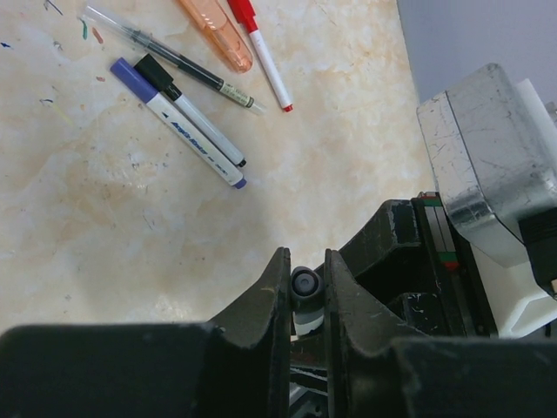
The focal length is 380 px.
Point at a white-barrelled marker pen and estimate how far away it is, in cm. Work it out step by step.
Location: (159, 104)
Endpoints: (114, 63), (243, 185)
Apparent size = √((243 − 114)² + (185 − 63)²) = 178 px
Actual size ≈ 12.1 cm
Distance = focal length × actual size / apparent size = 380 × 12.1 / 178 = 25.8 cm
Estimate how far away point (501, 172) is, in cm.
8.2
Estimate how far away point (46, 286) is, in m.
0.22
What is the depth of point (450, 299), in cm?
12.4
